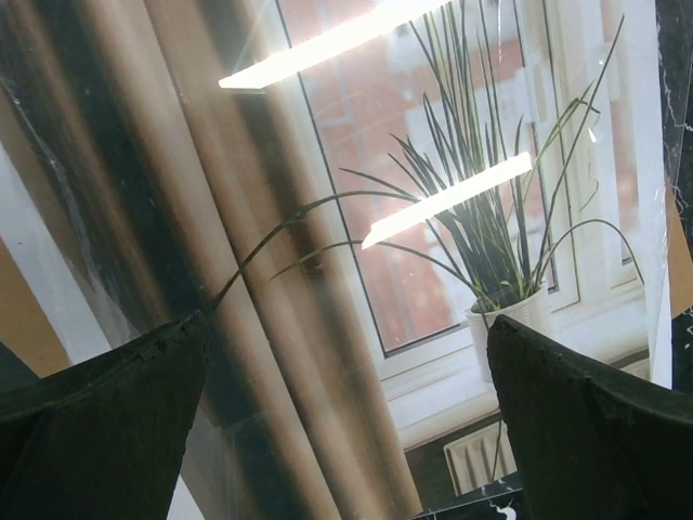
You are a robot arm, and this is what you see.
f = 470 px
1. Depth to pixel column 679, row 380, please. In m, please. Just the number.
0.29
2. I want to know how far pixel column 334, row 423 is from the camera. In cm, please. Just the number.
24
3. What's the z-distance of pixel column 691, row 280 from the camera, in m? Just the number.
0.27
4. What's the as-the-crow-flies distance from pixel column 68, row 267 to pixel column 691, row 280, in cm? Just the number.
32
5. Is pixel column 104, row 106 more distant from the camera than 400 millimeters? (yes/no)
No
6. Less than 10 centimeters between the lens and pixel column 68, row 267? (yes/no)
No
